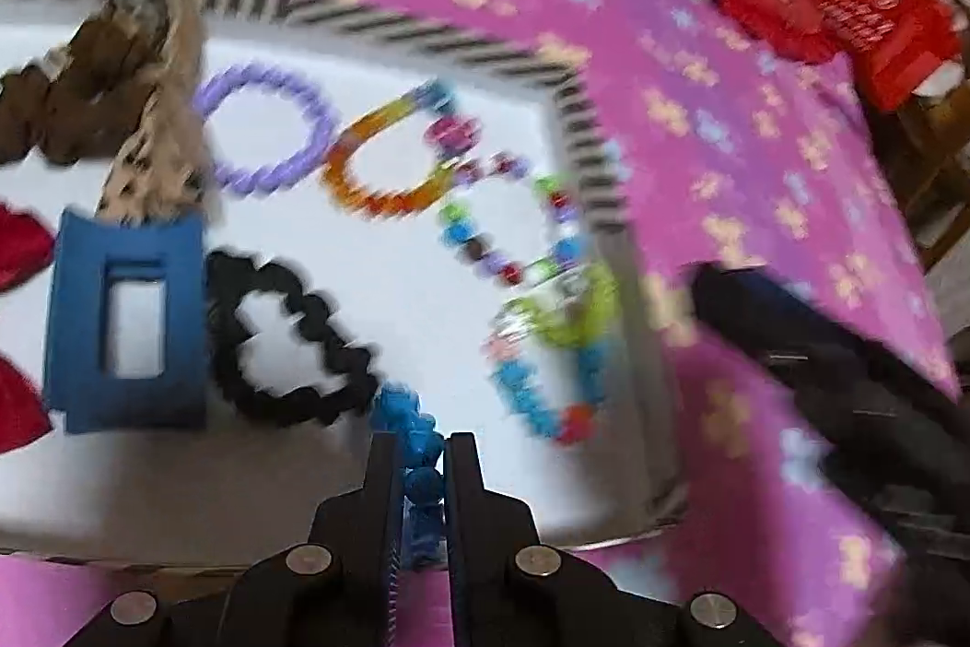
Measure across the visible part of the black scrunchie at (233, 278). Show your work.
Real span: about 5.2 cm
Opposite edges: (289, 267), (297, 424)
Span in pixels = sqrt((297 - 289)^2 + (424 - 267)^2) = 157 px
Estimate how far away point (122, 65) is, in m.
0.176
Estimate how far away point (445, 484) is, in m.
0.110
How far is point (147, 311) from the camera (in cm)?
17.5
